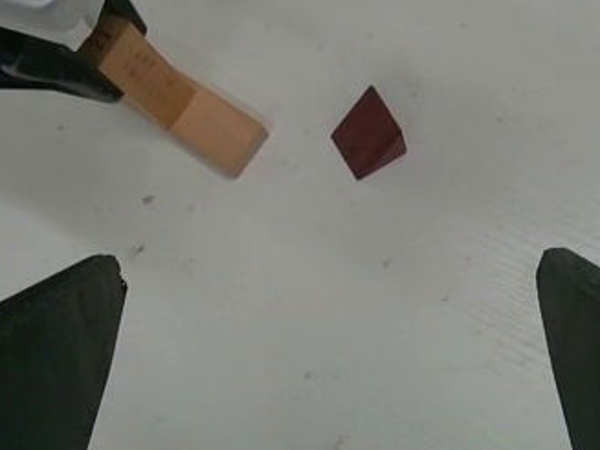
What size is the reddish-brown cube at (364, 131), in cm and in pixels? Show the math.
True size ≈ 3.1 cm
Edge pixels: (352, 111), (385, 164)
Apparent size = √((385 - 352)² + (164 - 111)²) = 62 px
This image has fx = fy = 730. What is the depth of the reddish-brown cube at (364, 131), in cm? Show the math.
Depth = focal length × true size / apparent size = 730 × 3.1 / 62 = 36.5 cm
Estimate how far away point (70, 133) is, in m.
0.396
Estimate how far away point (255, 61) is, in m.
0.391
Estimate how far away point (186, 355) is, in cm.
34.9
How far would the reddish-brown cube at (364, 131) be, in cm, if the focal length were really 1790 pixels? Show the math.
Depth = focal length × true size / apparent size = 1790 × 3.1 / 62 = 89.5 cm
